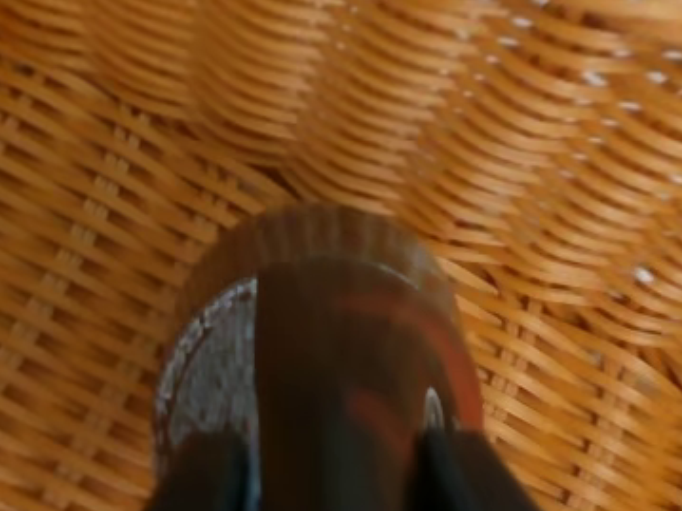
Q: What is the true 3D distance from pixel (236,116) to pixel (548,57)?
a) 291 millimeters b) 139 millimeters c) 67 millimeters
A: c
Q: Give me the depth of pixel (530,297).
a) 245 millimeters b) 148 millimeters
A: a
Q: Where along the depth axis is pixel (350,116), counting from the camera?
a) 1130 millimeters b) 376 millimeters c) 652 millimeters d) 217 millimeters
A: d
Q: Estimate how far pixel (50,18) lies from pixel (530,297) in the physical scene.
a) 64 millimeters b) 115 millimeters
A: b
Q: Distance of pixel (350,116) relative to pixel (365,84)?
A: 10 millimeters
